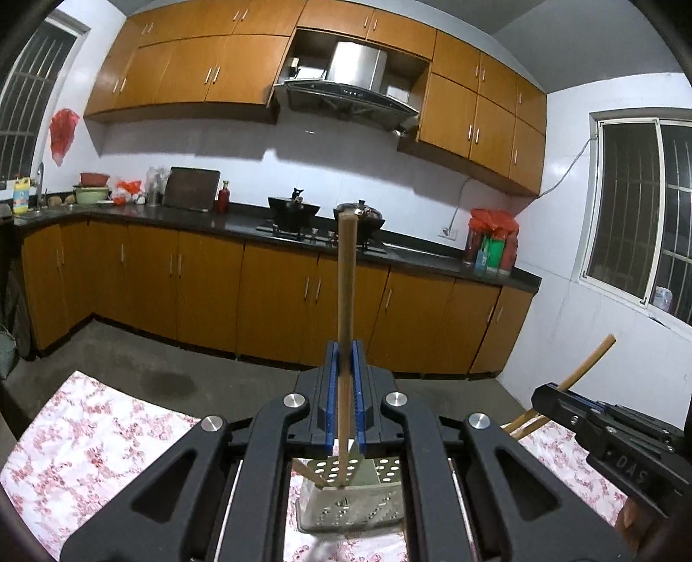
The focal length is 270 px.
Can you tell how far the point at [374, 324] is from the camera? A rough figure will do. Tell me briefly.
=> I'd estimate 1.5 m.
Estimate depth: the point at [166, 115]. A rough figure will do. Tell me briefly.
=> 1.3 m, roughly.
Locate the perforated metal utensil holder with one point. It may not be in the frame, in which case answer "absent".
=> [346, 497]
Length of the straight line joining the range hood near [346, 95] and the point at [273, 276]? A rough figure will do. Tell me briefly. It may not be in the frame, in which case answer "absent".
=> It comes to 1.1 m.
